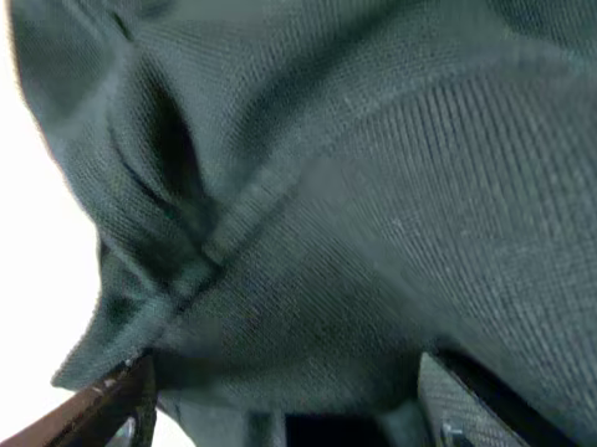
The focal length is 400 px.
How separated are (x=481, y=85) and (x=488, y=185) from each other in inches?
0.65

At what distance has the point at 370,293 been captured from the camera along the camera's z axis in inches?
3.48

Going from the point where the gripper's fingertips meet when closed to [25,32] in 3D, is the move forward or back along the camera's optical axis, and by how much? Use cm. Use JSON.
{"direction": "forward", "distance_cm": 2.6}

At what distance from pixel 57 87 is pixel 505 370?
0.442ft

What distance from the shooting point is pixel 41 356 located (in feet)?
0.89

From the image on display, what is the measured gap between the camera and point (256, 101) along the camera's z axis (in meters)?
0.08

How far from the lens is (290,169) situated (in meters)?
0.08

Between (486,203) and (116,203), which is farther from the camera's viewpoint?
(116,203)

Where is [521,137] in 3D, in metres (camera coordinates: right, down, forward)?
(0.035, -0.013, 0.062)

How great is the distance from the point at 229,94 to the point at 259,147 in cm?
1.2

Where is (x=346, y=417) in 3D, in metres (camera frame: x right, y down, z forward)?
(0.012, 0.048, 0.100)

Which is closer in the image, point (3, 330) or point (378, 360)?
point (378, 360)

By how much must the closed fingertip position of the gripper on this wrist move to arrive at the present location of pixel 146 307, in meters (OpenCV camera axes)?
(-0.037, -0.014, 0.004)

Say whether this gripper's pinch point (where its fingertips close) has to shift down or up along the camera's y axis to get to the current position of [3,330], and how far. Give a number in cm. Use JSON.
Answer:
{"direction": "down", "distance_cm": 4.0}

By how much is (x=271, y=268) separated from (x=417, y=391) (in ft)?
0.15

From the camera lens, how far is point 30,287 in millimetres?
249

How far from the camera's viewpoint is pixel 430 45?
69 mm

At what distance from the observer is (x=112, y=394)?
7.0cm

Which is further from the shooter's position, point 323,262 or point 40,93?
point 40,93

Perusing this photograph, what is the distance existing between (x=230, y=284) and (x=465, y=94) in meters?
0.06

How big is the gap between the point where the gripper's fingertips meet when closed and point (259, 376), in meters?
0.01

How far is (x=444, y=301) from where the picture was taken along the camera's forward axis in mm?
74

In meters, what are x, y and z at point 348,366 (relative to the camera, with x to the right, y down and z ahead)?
(0.012, 0.034, 0.095)

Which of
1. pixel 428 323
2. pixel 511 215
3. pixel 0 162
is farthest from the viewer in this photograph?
pixel 0 162

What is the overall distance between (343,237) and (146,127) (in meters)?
0.05

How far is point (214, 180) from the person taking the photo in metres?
0.09

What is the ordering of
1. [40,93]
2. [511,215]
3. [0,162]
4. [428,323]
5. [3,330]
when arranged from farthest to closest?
[3,330], [0,162], [40,93], [428,323], [511,215]
